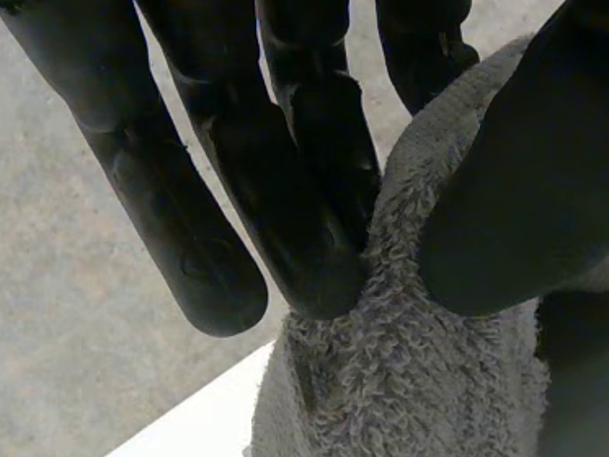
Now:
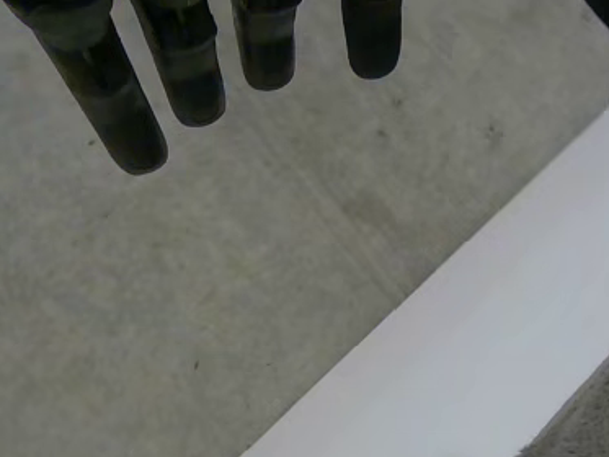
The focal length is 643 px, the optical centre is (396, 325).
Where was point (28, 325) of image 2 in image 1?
[55, 199]
